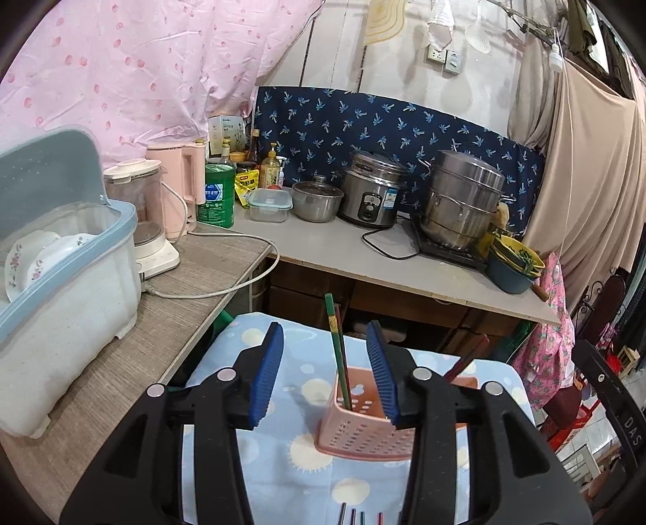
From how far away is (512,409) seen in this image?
0.051 m

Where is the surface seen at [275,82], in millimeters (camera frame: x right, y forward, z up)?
(-244, 999, 903)

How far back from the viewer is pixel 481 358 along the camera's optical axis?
876 mm

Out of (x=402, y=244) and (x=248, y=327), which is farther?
(x=402, y=244)

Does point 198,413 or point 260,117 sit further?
point 260,117

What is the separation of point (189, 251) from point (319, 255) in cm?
34.7

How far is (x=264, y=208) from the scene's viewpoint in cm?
76.8

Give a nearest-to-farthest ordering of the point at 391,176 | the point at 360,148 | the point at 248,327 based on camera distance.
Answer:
the point at 248,327 < the point at 391,176 < the point at 360,148

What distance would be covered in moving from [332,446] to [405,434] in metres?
0.106

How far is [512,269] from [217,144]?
3.922 ft

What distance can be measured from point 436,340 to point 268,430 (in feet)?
2.800

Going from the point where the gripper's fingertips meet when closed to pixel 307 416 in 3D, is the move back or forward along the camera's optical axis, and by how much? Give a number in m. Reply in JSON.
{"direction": "forward", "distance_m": 0.194}

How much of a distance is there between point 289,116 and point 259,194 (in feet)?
1.567

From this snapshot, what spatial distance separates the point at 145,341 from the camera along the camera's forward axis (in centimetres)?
30.1

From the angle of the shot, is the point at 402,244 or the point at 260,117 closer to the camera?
the point at 402,244

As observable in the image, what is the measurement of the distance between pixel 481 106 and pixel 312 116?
85.4 centimetres

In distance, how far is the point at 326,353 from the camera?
0.443 m

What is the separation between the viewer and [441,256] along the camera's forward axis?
31.51 inches

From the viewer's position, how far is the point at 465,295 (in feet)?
2.095

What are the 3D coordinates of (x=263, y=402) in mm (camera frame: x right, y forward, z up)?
(-22, 76, -49)

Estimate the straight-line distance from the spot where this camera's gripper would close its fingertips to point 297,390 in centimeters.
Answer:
29.3

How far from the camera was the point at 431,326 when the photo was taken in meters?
1.000

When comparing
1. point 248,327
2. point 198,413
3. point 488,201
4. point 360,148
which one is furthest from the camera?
point 360,148

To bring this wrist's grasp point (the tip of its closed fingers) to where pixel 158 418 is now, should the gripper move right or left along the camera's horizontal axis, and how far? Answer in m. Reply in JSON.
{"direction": "left", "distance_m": 0.050}

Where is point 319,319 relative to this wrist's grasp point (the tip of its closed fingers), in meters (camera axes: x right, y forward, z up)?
(-0.017, 0.760, -0.175)

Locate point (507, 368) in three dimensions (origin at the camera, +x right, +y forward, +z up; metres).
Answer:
(0.444, 0.439, -0.257)

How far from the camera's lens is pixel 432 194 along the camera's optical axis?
2.534 ft
